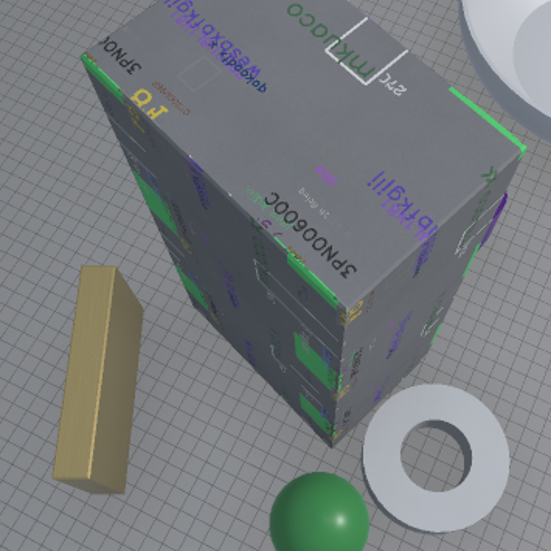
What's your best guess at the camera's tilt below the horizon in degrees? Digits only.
67
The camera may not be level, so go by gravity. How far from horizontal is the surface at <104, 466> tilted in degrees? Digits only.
90
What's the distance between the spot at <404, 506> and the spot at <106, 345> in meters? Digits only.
0.14
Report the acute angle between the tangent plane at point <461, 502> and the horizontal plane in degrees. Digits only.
0
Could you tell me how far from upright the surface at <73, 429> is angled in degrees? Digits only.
90
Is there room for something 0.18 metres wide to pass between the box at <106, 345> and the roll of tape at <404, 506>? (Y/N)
N
